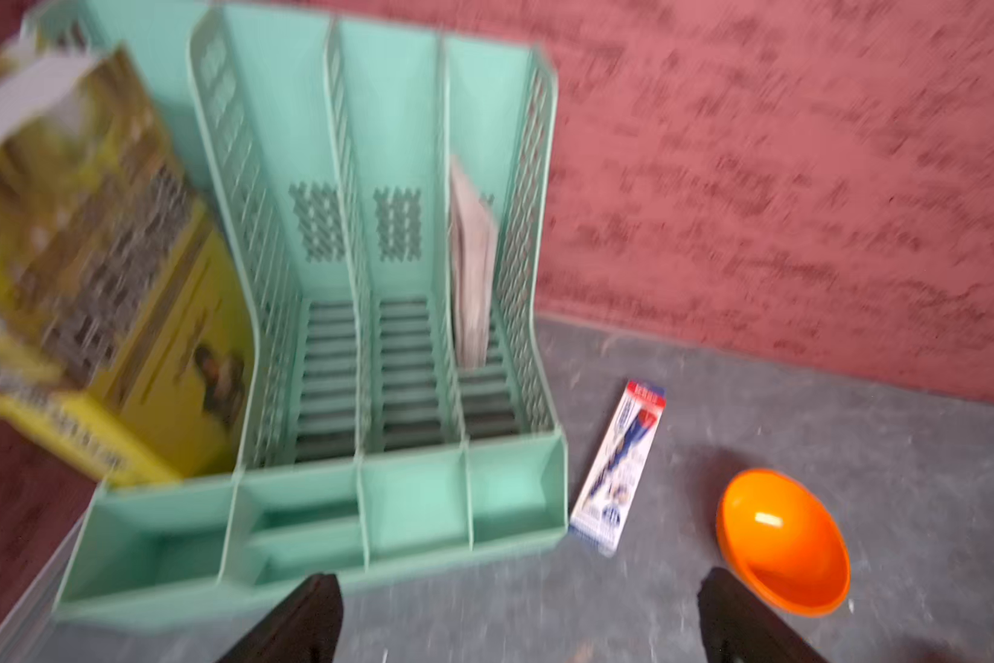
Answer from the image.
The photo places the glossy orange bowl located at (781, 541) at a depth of thirty-nine centimetres.
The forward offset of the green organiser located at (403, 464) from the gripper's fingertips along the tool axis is eighteen centimetres.
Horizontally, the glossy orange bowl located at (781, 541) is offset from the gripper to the right.
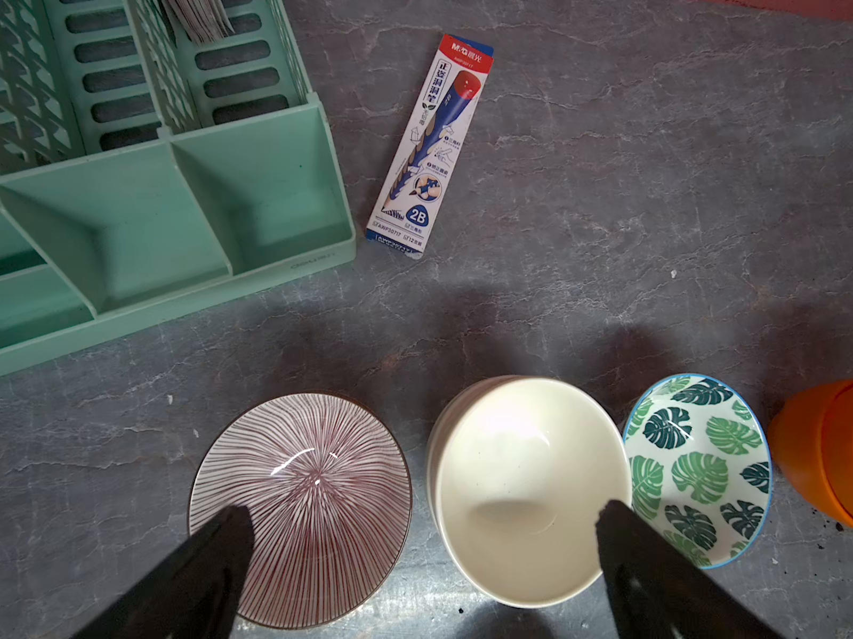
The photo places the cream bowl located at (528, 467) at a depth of twenty-five centimetres.
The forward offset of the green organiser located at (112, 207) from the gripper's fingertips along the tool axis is sixteen centimetres.
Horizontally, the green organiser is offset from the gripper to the left.
